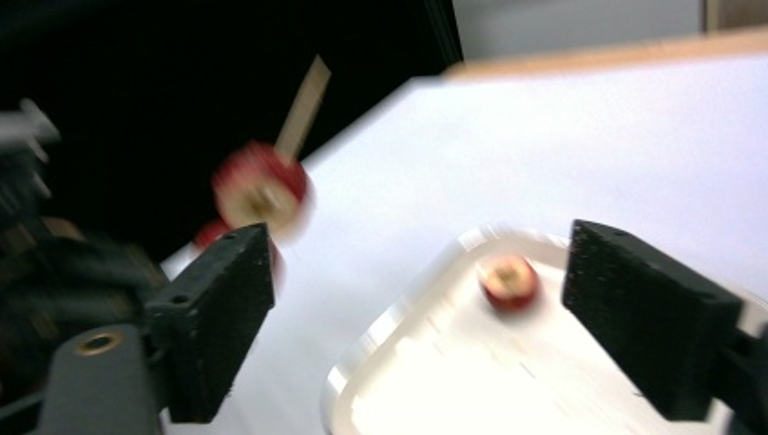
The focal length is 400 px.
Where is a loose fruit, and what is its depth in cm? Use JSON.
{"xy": [509, 280], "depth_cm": 20.5}
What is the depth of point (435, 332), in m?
0.222
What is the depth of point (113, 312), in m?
0.157
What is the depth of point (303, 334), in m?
0.272
